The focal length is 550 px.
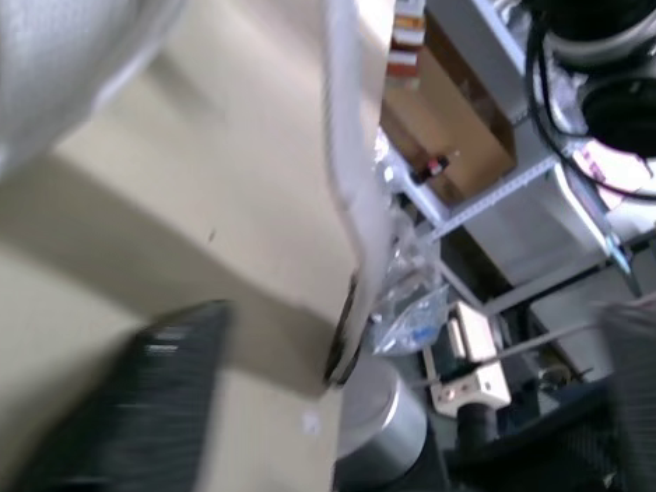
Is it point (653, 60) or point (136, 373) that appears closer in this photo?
point (136, 373)

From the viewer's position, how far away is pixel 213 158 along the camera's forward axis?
13.1cm

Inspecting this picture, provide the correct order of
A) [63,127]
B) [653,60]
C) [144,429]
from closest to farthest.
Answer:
1. [144,429]
2. [63,127]
3. [653,60]

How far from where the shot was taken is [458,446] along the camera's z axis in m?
0.518

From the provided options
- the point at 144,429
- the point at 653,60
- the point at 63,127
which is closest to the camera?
the point at 144,429

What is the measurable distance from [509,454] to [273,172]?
42.1 cm

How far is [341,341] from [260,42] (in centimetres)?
11.1

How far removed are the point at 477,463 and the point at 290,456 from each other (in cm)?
44.1

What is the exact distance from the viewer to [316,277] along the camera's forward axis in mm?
137

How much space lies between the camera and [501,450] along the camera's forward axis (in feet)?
1.565

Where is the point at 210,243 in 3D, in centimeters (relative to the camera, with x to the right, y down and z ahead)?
(-2.4, 0.0, 11.4)

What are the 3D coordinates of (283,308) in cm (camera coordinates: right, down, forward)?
(-1.0, 1.4, 12.1)

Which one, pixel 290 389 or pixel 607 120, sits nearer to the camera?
pixel 290 389

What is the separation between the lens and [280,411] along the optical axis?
0.344 feet

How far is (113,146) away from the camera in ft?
0.349

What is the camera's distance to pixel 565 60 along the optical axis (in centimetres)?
26.6

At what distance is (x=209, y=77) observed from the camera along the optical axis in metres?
0.148

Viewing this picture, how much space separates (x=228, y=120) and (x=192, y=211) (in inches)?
1.50

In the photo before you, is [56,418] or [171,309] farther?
[171,309]

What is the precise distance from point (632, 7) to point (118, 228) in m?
0.238

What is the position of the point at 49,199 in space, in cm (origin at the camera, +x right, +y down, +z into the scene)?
(-4.2, -0.7, 8.6)

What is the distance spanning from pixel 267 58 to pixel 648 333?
14.2cm

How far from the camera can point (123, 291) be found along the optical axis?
0.092m
